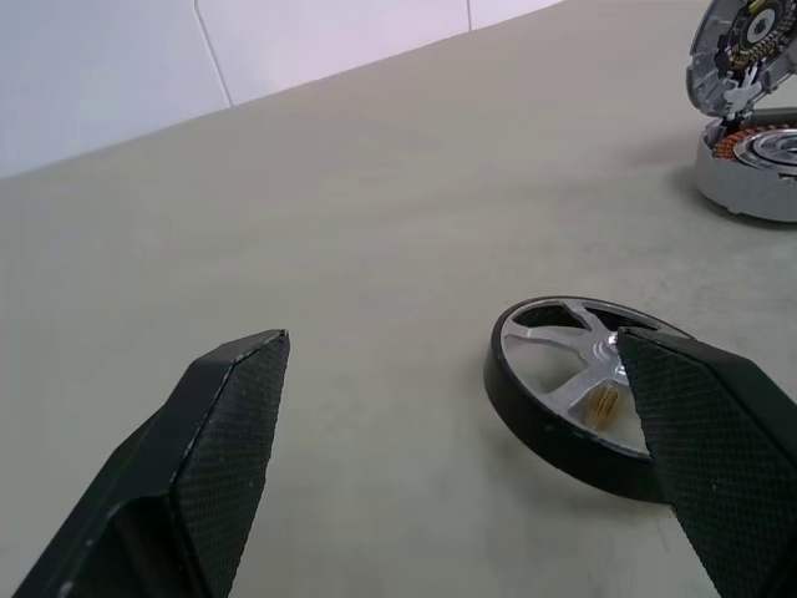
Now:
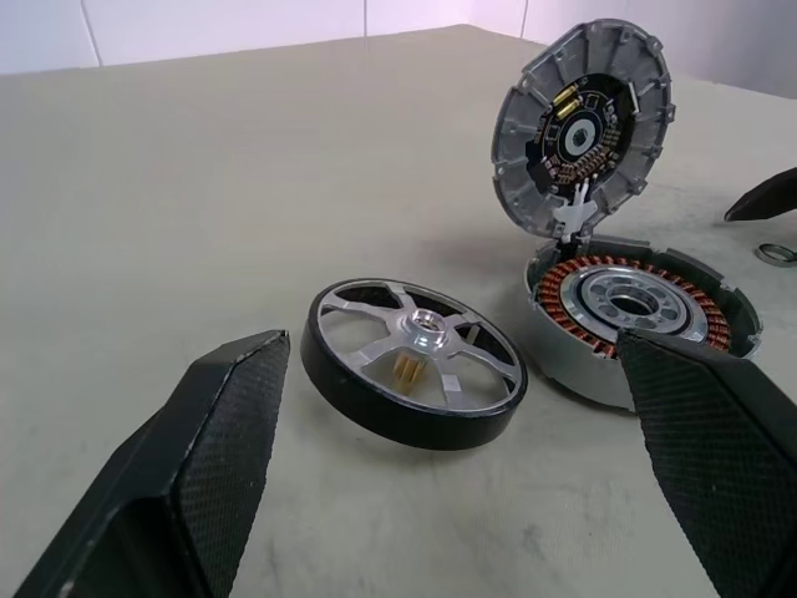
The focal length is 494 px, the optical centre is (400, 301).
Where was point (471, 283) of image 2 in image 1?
[656, 290]
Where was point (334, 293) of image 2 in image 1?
[512, 319]
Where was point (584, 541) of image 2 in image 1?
out of view
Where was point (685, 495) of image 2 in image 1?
on the gripper
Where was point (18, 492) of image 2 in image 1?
hidden
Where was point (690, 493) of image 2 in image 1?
on the gripper
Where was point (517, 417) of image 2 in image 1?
hidden
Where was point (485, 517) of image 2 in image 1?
hidden
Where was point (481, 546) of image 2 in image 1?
out of view
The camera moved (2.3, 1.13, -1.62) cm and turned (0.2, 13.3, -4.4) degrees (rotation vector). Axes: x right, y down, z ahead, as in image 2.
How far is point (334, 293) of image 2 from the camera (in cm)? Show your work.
In image 1: (512, 319)
Lens distortion: small
Corrected for the turn = (512, 319) rotated by (-0.2, -13.3, 4.4) degrees = (394, 324)
Shift in x = 394 - 334 = 60 px
Pixels from centre = 394 - 400 = -6 px
Depth = (focal length * move right - pixels from centre * move ahead) / shift = (494 * 2.3 - (-6) * (-1.62)) / 60 = (1136.2 - 9.72) / 60 = 1126.48 / 60 = 18.8 cm
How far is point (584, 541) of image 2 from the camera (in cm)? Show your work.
In image 1: out of view, so can't triangulate
Estimated depth ~ 14.4 cm
